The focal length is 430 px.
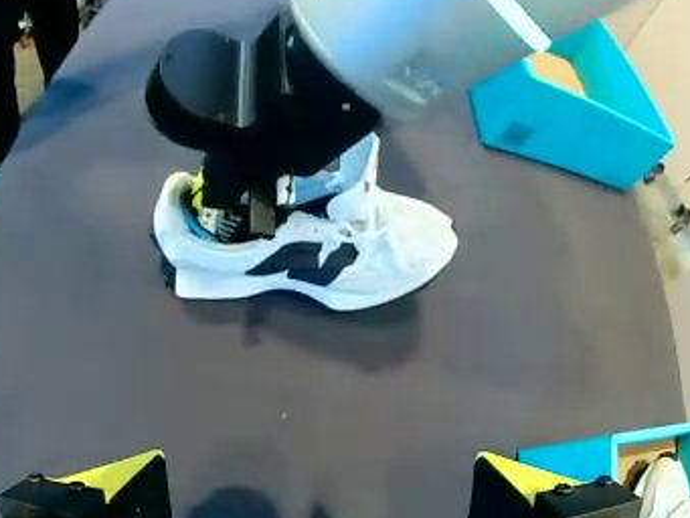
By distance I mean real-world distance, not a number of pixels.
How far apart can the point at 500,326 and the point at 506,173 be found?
0.765 feet

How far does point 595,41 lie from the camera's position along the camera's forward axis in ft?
2.254

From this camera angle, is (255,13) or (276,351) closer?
(276,351)

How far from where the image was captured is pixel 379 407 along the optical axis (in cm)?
38.3

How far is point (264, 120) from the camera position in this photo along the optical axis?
0.200 meters

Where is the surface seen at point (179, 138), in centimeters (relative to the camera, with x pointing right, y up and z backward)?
(-8.3, 6.3, -20.0)

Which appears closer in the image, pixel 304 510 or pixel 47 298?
pixel 304 510

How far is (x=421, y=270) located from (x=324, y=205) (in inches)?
4.93

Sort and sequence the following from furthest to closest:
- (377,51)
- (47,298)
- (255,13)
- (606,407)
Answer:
(255,13) > (606,407) > (47,298) > (377,51)

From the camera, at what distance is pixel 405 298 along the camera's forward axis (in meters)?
0.440

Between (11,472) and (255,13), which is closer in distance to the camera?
(11,472)

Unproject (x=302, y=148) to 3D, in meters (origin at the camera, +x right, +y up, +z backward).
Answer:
(-0.023, 0.060, -0.226)

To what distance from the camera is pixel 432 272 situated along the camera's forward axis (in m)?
0.419

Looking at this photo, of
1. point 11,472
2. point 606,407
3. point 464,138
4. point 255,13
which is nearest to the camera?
point 11,472

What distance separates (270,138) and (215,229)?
0.150m

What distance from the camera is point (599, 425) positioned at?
1.380 ft

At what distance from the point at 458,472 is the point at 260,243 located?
0.285 meters

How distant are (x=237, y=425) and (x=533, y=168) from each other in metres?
0.524

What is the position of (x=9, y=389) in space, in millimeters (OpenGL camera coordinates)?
(-331, -119, -308)

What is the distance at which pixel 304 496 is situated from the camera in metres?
0.332

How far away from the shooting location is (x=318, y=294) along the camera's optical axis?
1.319 ft

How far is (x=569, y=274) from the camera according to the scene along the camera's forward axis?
508mm

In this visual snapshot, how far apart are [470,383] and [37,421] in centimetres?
43.6
